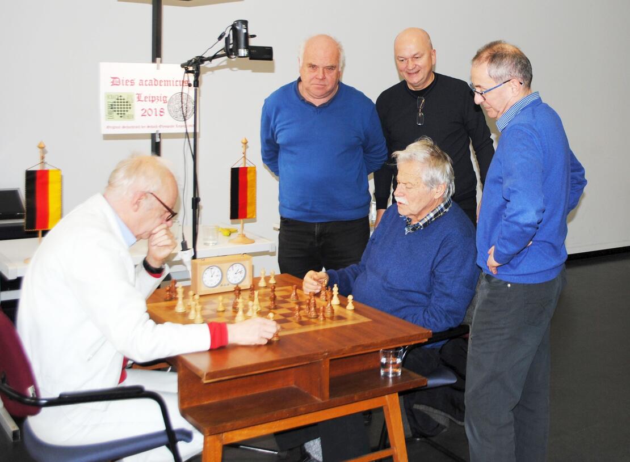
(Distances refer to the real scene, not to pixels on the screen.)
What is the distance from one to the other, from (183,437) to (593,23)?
6.16 metres

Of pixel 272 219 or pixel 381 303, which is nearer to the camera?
pixel 381 303

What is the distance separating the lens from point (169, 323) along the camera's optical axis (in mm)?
1949

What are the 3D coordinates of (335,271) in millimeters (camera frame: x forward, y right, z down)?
(2795, 84, 169)

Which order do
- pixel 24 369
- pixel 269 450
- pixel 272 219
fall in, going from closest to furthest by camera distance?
1. pixel 24 369
2. pixel 269 450
3. pixel 272 219

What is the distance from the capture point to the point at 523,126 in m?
2.12

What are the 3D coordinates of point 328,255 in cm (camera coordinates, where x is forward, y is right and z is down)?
(349, 7, 13)

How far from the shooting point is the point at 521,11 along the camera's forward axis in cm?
606

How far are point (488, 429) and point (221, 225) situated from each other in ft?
7.54

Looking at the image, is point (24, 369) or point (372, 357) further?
point (372, 357)

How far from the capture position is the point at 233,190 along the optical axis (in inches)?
138

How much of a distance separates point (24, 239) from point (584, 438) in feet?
9.73

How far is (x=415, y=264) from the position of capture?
8.29 ft

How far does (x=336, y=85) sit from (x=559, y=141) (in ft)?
4.84

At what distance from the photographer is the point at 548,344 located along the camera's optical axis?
2404 millimetres

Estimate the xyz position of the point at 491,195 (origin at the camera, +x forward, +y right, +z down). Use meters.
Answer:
(2.21, 0.58, -0.12)

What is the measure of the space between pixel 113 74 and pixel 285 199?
3.37ft

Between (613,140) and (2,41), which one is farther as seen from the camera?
(613,140)

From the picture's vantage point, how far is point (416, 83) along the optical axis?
340 cm

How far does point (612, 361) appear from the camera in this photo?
409 centimetres

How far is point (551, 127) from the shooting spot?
2.15 metres

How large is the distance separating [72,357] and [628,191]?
262 inches

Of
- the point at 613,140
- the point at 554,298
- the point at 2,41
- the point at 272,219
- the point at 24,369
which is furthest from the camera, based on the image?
the point at 613,140
